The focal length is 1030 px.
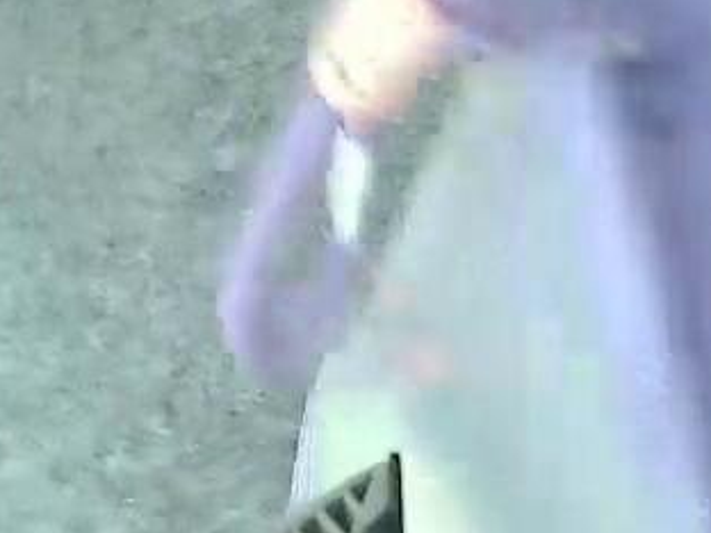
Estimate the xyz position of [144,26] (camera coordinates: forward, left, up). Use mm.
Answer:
(385, 74, 85)

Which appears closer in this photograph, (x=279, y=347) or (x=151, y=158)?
(x=279, y=347)

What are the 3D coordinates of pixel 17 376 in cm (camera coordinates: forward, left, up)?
(33.2, 10.3, -3.4)

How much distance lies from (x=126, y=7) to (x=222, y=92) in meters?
0.051

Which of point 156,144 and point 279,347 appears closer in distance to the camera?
point 279,347

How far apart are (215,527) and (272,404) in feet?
0.131

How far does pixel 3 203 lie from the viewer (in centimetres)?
35.9

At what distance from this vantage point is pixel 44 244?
0.351 meters

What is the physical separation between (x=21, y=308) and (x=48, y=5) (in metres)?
0.118

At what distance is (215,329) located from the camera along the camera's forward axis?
33.3cm

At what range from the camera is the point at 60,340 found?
33.6 cm

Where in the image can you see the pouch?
(548, 342)

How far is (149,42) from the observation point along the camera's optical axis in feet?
1.253

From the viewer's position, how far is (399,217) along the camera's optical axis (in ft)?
1.129

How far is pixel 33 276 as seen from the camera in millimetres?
346

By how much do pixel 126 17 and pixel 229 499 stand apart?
7.15 inches

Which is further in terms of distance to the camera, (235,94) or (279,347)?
(235,94)

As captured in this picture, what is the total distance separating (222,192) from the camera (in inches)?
13.94
